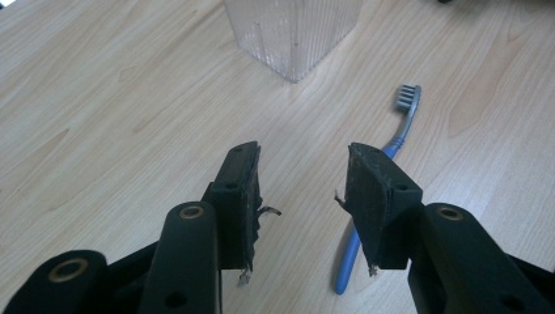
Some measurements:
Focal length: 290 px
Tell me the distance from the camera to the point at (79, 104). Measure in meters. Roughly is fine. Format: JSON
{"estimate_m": 0.27}
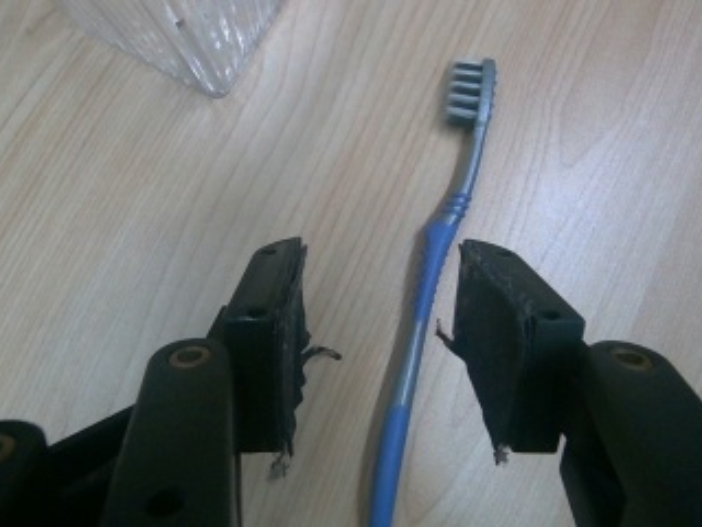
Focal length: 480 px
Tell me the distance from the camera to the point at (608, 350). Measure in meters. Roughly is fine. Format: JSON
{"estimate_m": 0.07}
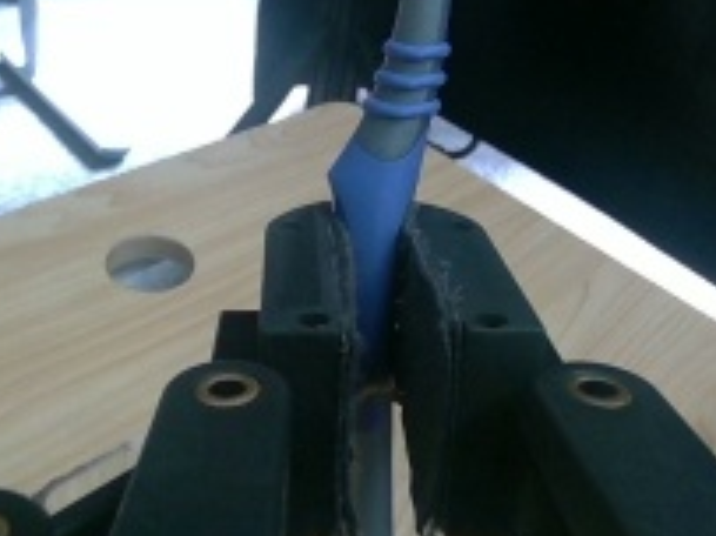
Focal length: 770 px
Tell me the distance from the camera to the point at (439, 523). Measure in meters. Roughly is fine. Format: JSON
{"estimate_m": 0.09}
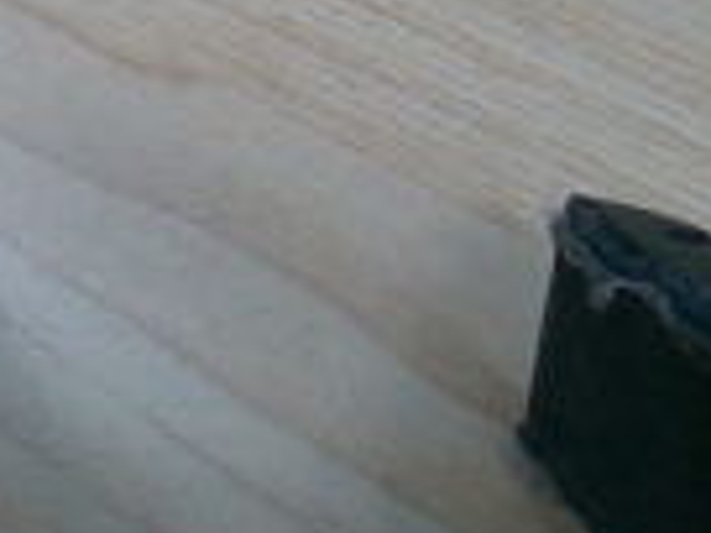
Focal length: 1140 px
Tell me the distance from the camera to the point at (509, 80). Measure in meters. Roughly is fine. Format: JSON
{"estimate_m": 0.13}
